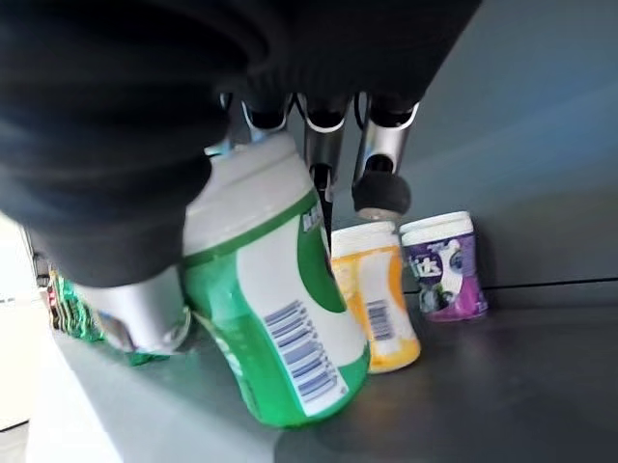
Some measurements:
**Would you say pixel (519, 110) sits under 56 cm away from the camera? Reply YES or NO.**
YES.

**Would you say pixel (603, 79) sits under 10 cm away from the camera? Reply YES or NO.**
NO.

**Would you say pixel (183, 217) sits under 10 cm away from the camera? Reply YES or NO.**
YES.

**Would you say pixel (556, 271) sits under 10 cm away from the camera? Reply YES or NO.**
NO.

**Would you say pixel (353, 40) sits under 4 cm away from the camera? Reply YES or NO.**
NO.

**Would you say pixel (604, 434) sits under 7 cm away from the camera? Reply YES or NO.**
NO.

